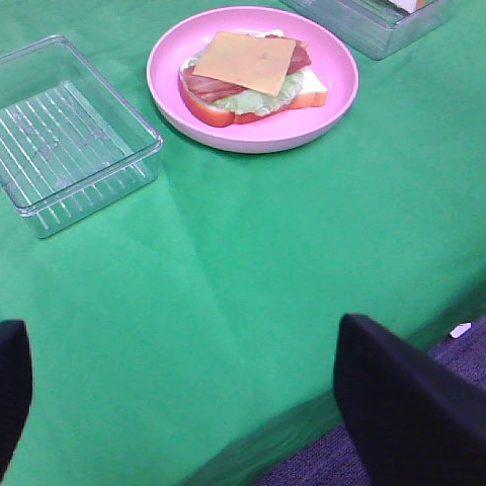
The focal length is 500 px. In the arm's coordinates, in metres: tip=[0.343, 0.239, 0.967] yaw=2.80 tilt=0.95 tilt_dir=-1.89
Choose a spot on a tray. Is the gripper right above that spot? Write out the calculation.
Tray: at (67, 147)
Spot straight below the gripper: (181, 479)
Offset right in the image ≈ -0.113 m
Offset up in the image ≈ 0.288 m
Image right, in the arm's axes = (cos(yaw), sin(yaw)) = (cos(2.80), sin(2.80)) = (-0.942, 0.335)
Image up, in the arm's axes = (-sin(yaw), cos(yaw)) = (-0.335, -0.942)
Move = offset right × image right + offset up × image up = -0.113 × (-0.942, 0.335) + 0.288 × (-0.335, -0.942) = (0.010, -0.309) m
Target = tip + move = (0.343, 0.239) + (0.010, -0.309) = (0.353, -0.070) m
Distance to move = √(0.010² + (-0.309)²) = 0.309 m
Lined up (within 0.02 m)? 0.309 ≥ 0.02, so no
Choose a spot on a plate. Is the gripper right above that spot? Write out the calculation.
Plate: at (290, 129)
Spot straight below the gripper: (181, 479)
Offset right in the image ≈ 0.104 m
Offset up in the image ≈ 0.307 m
Image right, in the arm's axes = (cos(yaw), sin(yaw)) = (cos(2.80), sin(2.80)) = (-0.942, 0.335)
Image up, in the arm's axes = (-sin(yaw), cos(yaw)) = (-0.335, -0.942)
Move = offset right × image right + offset up × image up = 0.104 × (-0.942, 0.335) + 0.307 × (-0.335, -0.942) = (-0.201, -0.254) m
Target = tip + move = (0.343, 0.239) + (-0.201, -0.254) = (0.142, -0.015) m
Distance to move = √((-0.201)² + (-0.254)²) = 0.324 m
Lined up (within 0.02 m)? 0.324 ≥ 0.02, so no
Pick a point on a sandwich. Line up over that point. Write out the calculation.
Sandwich: at (247, 78)
Spot straight below the gripper: (181, 479)
Offset right in the image ≈ 0.063 m
Offset up in the image ≈ 0.349 m
Image right, in the arm's axes = (cos(yaw), sin(yaw)) = (cos(2.80), sin(2.80)) = (-0.942, 0.335)
Image up, in the arm's axes = (-sin(yaw), cos(yaw)) = (-0.335, -0.942)
Move = offset right × image right + offset up × image up = 0.063 × (-0.942, 0.335) + 0.349 × (-0.335, -0.942) = (-0.176, -0.308) m
Target = tip + move = (0.343, 0.239) + (-0.176, -0.308) = (0.167, -0.069) m
Distance to move = √((-0.176)² + (-0.308)²) = 0.355 m
Lined up before the move (within 0.02 m)? 0.355 ≥ 0.02, so no
